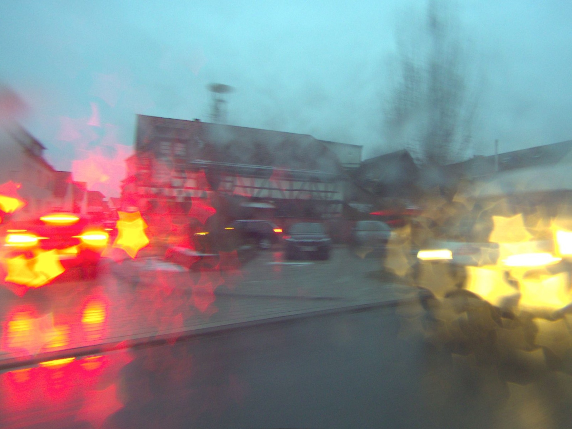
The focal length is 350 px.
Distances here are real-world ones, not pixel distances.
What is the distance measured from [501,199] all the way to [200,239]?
8131 millimetres

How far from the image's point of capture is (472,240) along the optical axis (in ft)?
18.2

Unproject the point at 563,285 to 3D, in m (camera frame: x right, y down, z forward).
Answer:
(3.65, 0.89, 4.59)

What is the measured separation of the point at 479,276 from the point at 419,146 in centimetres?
531

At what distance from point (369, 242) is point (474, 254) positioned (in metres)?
8.95

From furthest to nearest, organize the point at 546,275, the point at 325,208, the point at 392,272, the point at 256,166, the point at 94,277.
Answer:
the point at 325,208, the point at 256,166, the point at 392,272, the point at 94,277, the point at 546,275

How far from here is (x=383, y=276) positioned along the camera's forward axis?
29.8 ft

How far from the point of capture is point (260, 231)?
790 inches

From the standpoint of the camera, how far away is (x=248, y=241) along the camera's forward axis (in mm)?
15263

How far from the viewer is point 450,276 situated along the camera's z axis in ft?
18.6

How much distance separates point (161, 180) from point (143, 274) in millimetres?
4258

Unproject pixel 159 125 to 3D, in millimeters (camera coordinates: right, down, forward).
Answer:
(-4185, -2828, 11719)

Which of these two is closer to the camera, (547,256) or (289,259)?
(547,256)

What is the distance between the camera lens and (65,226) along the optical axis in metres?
8.01

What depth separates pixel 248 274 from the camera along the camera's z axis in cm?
860

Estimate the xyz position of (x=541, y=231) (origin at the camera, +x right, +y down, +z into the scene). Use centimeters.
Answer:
(352, 23, 484)

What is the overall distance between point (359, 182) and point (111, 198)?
22.0 metres

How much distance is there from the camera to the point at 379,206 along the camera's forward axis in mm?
29567

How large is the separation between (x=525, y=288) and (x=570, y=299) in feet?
2.08

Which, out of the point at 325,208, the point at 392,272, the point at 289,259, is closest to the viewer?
the point at 392,272

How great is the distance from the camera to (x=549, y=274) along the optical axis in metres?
4.67

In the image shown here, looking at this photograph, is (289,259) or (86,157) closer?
(86,157)
